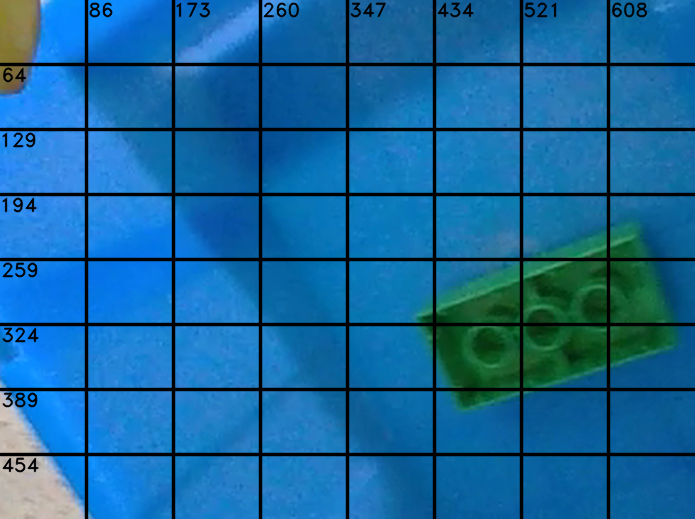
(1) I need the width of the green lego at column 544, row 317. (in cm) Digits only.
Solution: 3.4
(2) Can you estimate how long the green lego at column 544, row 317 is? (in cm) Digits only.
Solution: 6.5
